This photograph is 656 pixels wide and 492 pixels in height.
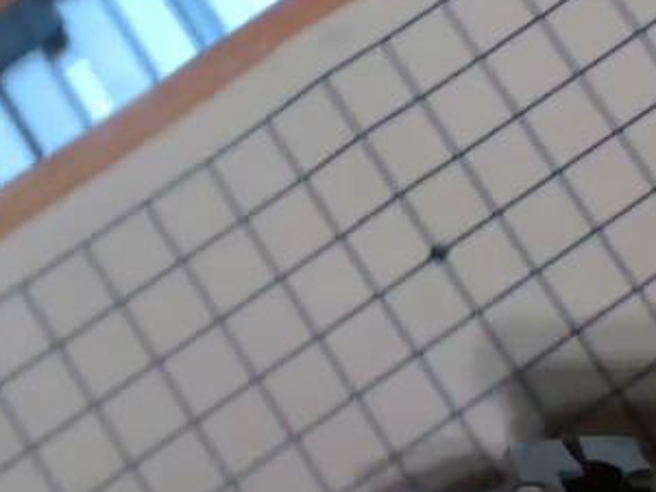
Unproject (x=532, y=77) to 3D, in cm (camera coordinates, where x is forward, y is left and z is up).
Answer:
(32.1, -6.7, 5.6)

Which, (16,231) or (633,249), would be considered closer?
(633,249)

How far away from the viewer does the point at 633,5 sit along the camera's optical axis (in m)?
0.32

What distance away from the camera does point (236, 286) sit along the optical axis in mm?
325

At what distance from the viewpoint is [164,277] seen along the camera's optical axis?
32.8cm

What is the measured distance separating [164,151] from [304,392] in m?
0.09

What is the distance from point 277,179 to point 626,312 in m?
0.12

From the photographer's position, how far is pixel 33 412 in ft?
1.08

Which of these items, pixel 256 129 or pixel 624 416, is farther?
pixel 256 129

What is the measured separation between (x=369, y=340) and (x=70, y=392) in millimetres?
98

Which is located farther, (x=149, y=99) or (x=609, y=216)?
(x=149, y=99)

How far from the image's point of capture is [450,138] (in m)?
0.32

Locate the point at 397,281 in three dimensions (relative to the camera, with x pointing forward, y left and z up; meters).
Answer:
(0.319, -0.023, -0.012)

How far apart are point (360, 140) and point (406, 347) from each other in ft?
0.23

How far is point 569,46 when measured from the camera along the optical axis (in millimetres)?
320

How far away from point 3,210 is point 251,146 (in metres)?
0.09

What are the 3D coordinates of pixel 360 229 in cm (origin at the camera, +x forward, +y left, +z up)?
(32.2, -1.1, 0.5)

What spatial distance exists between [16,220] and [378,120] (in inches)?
4.89

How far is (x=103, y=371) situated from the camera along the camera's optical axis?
0.33 meters

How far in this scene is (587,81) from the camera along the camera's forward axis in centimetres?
31.9

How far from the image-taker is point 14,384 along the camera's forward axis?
330 millimetres
